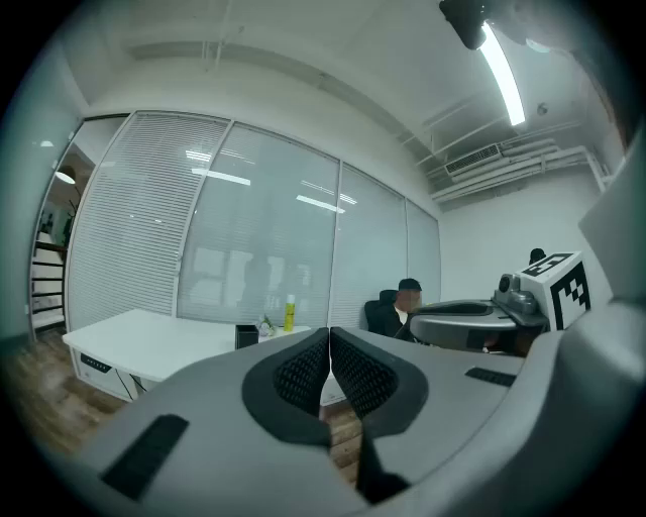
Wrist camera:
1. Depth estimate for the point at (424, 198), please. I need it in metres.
2.19m
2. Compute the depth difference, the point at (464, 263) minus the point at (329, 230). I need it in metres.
0.73m
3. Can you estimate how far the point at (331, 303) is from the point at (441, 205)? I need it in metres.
2.90m
